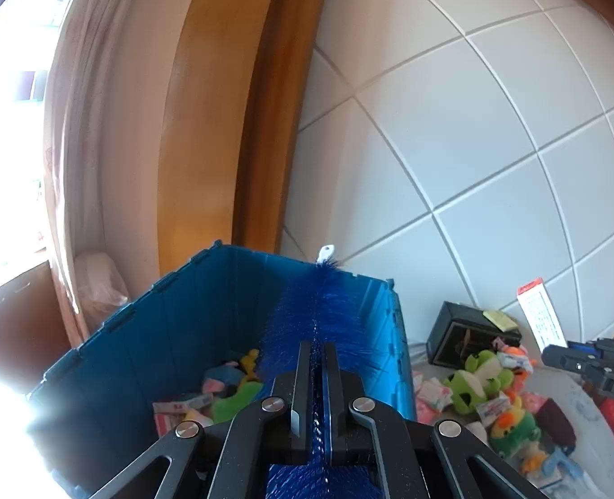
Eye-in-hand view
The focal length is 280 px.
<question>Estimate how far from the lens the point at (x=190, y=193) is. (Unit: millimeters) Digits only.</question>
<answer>785</answer>
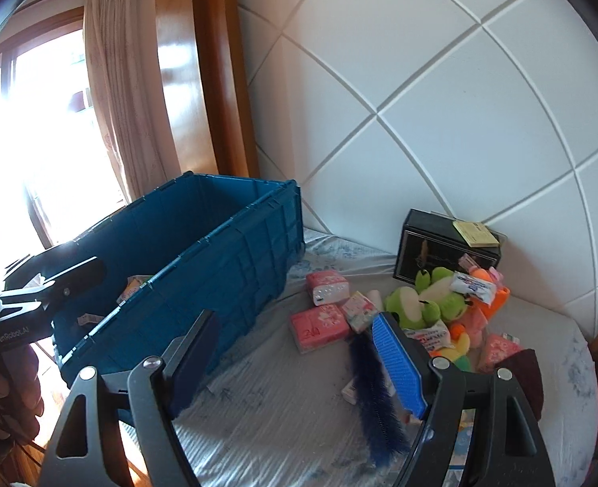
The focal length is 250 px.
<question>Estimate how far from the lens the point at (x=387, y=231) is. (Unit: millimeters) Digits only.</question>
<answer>779</answer>
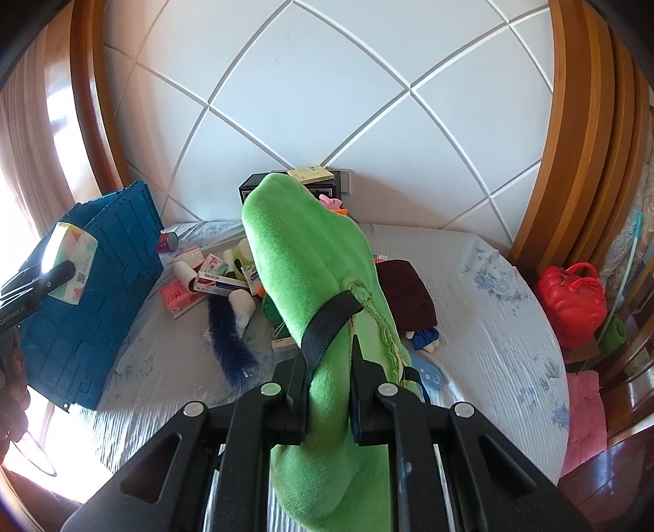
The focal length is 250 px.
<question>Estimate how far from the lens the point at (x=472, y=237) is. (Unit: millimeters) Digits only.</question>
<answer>744</answer>
